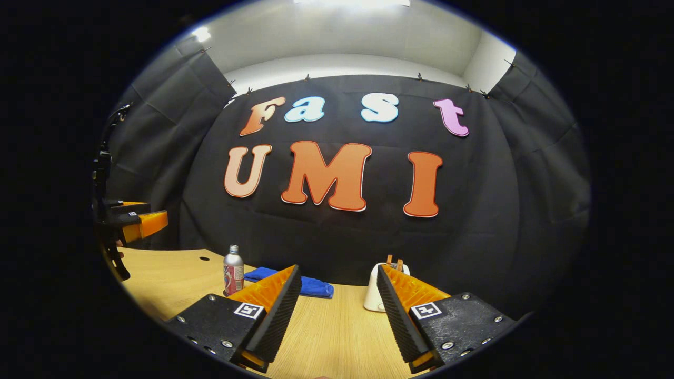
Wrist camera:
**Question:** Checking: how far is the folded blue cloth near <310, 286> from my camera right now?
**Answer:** 0.569 m

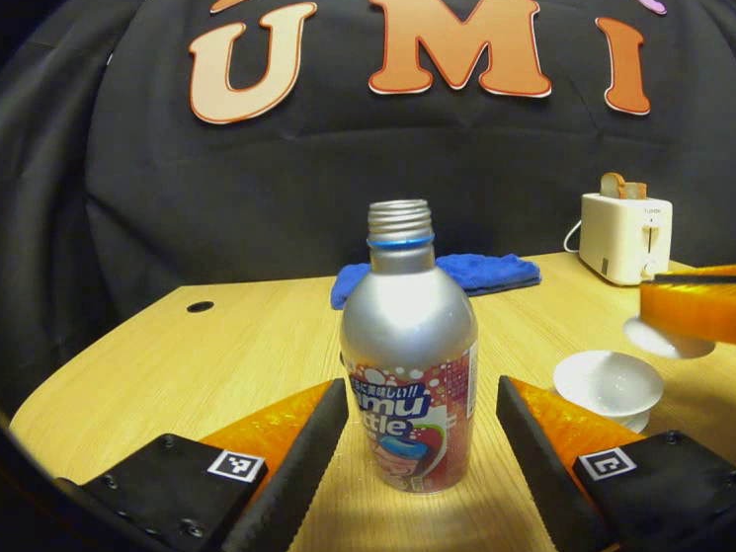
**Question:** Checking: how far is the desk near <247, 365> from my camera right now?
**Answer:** 0.334 m

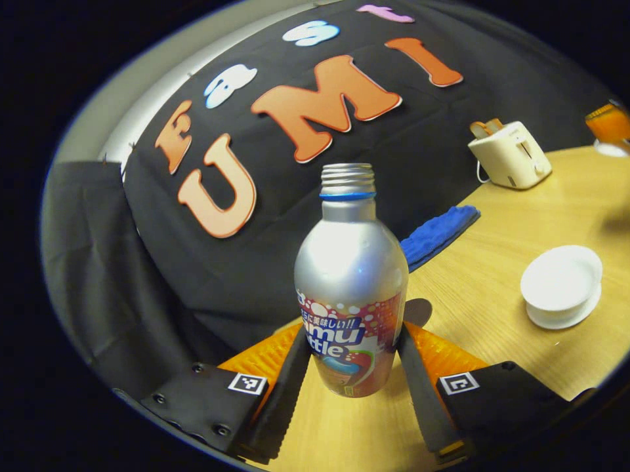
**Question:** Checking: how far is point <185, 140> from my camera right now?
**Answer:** 0.638 m

